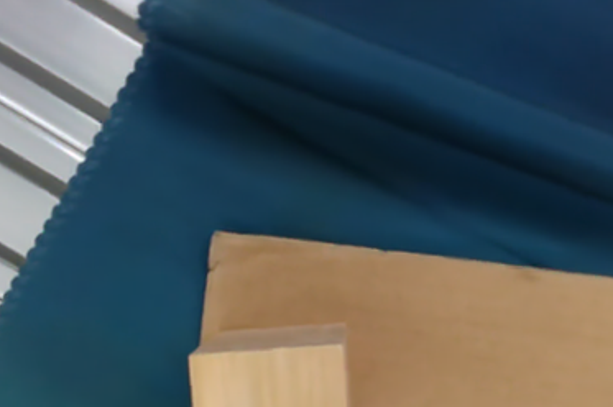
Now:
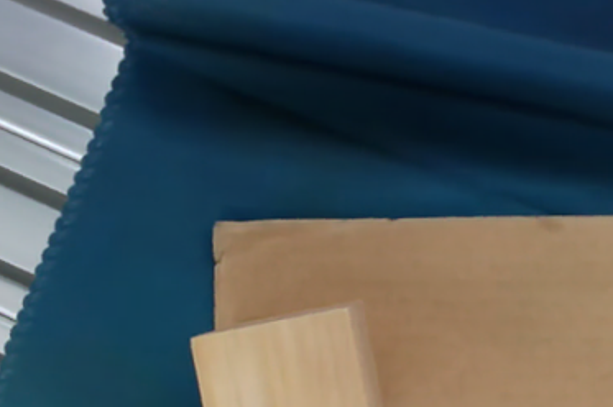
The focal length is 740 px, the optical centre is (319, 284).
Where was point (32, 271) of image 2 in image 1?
[23, 254]
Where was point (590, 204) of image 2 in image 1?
[565, 260]
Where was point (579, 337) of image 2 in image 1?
[538, 379]
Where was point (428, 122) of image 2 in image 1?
[429, 164]
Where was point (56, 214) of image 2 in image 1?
[54, 200]
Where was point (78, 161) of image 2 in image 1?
[81, 151]
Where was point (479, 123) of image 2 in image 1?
[476, 173]
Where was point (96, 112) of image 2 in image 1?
[105, 105]
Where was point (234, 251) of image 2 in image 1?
[229, 262]
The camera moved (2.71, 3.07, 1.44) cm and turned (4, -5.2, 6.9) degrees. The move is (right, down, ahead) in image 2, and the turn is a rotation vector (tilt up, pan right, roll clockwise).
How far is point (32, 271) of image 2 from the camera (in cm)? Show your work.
Same point in image 1: (23, 254)
Lens distortion: small
Corrected for the turn = (23, 254) rotated by (-4, 5.2, -6.9) degrees = (100, 336)
Shift in x = 100 - 32 = 68 px
Pixels from centre = 100 - 319 = -219 px
Depth = (focal length × move right - pixels from centre × move ahead) / shift = (740 × 2.71 - (-219) × 1.44) / 68 = (2005.4 - (-315.36)) / 68 = 2320.76 / 68 = 34.1 cm
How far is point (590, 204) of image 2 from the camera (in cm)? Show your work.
Same point in image 1: (565, 260)
Lens distortion: small
Corrected for the turn = (565, 260) rotated by (-4, 5.2, -6.9) degrees = (640, 277)
Shift in y = 277 - 204 = 73 px
Pixels from centre = 277 - 284 = -7 px
Depth = (focal length × move down - pixels from centre × move ahead) / shift = (740 × 3.07 - (-7) × 1.44) / 73 = (2271.8 - (-10.08)) / 73 = 2281.88 / 73 = 31.3 cm
